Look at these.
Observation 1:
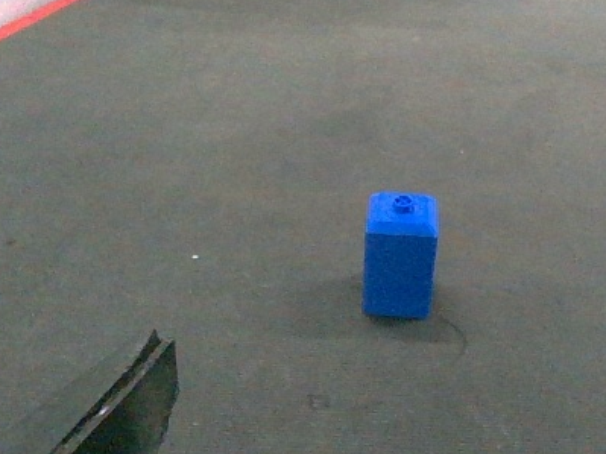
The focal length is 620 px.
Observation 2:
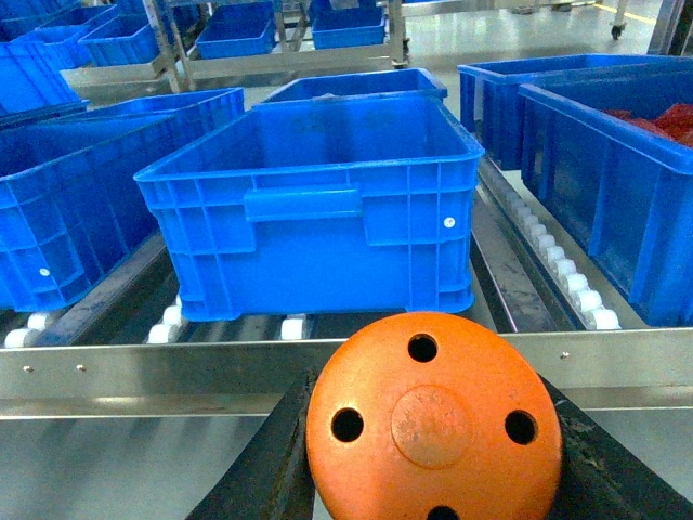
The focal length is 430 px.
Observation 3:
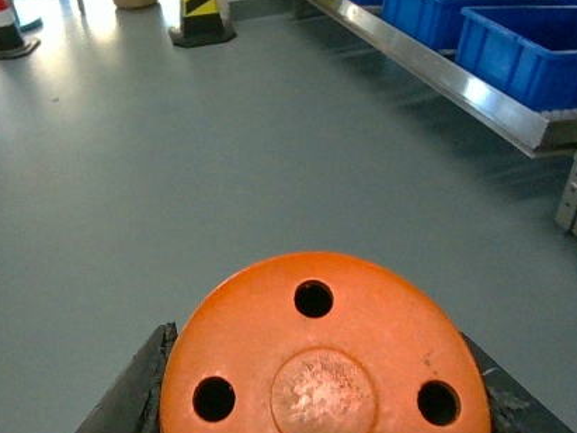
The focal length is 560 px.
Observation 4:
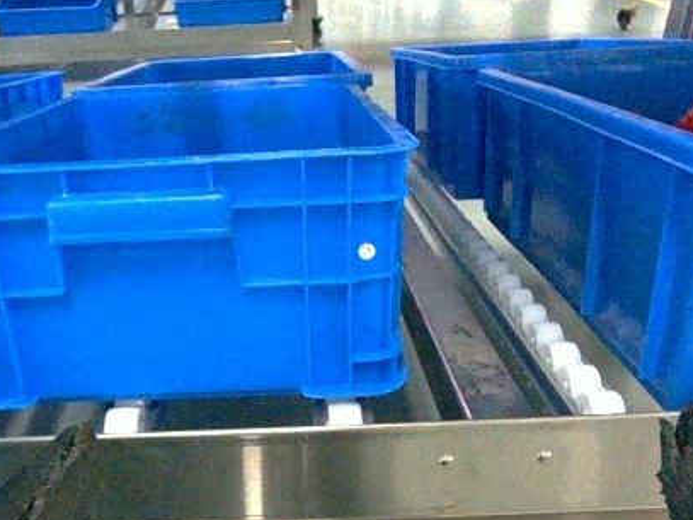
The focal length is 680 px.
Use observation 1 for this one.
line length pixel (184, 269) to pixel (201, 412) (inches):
5.3
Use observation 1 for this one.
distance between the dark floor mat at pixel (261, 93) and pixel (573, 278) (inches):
18.1
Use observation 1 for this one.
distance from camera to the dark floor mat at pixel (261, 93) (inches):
30.1
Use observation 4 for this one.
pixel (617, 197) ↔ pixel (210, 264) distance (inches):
11.6
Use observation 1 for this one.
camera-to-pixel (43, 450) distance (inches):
3.3
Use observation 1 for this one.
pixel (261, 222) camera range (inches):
20.3
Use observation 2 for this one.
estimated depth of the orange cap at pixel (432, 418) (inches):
2.7
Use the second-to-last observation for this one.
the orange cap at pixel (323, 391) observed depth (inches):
2.8
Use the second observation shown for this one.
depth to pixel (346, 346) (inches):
3.2
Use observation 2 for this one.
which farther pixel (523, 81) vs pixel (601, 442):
pixel (523, 81)
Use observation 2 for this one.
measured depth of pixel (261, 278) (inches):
17.5
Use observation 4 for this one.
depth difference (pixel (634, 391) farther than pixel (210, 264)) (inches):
2.7
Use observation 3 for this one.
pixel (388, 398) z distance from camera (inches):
2.8
